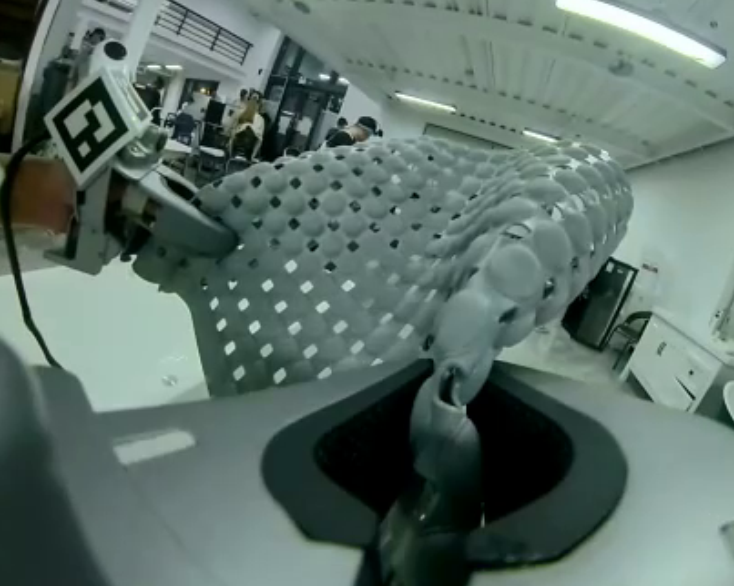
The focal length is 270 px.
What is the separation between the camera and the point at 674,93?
89.6 centimetres

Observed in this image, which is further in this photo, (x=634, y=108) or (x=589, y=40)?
(x=634, y=108)

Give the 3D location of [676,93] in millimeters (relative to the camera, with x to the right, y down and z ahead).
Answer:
(2474, -1530, 885)

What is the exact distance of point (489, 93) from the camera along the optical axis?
308.4 cm

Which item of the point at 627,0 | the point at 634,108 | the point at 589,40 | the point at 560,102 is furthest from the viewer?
the point at 560,102

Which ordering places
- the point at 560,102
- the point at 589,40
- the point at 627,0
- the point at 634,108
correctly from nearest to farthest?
the point at 627,0, the point at 589,40, the point at 634,108, the point at 560,102

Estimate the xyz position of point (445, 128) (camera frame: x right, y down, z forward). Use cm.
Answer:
(132.0, -301.1, 427.2)

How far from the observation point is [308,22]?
269.0 centimetres

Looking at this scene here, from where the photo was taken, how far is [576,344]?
2478mm

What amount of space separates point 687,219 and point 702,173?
57.0 cm

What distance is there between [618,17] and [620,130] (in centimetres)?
280.5

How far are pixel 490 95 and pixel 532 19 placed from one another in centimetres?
205.6

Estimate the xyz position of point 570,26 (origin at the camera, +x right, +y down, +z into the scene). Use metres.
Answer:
(1.493, -2.080, 1.074)

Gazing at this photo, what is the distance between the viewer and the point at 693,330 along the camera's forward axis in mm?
1125

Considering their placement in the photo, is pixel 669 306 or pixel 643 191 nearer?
pixel 669 306

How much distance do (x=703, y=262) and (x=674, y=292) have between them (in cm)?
46.9

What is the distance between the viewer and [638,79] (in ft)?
3.39

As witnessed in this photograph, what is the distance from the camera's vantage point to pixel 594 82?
161.6 cm

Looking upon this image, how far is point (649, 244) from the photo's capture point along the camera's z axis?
2.27 m

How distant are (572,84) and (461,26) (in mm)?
1527

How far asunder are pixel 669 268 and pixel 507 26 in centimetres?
314.1

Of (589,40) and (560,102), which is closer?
(589,40)

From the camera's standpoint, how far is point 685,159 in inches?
61.37
